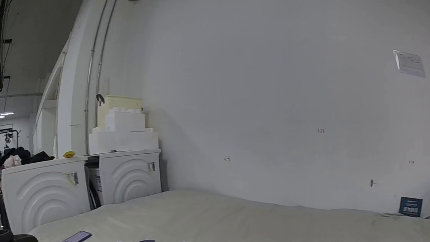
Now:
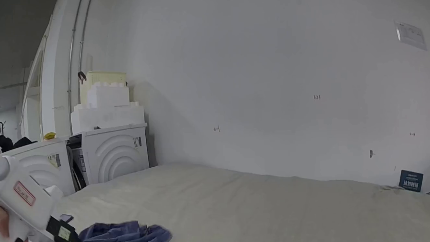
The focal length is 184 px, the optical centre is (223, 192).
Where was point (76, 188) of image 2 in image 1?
[91, 206]
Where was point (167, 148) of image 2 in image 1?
[179, 174]
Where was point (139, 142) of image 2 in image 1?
[153, 167]
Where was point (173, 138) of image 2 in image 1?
[185, 165]
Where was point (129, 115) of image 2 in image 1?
[144, 140]
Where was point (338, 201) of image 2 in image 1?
[338, 228]
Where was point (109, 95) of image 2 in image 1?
[126, 119]
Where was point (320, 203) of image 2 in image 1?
[321, 230]
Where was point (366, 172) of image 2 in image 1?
[366, 200]
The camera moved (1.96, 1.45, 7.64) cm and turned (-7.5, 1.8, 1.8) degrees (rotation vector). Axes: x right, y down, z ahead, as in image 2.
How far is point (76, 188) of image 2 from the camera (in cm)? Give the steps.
Match in image 1: (91, 206)
Lens distortion: too large to triangulate
Depth by eye ~ 92.6 cm
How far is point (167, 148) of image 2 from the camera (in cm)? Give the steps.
Match in image 1: (179, 174)
Lens distortion: small
With the camera's turn undone = (179, 174) rotated by (7.5, -1.8, -1.8) degrees = (171, 151)
Parallax in x = 171 - 167 = 4 px, too small to triangulate
Depth by eye ~ 146.4 cm
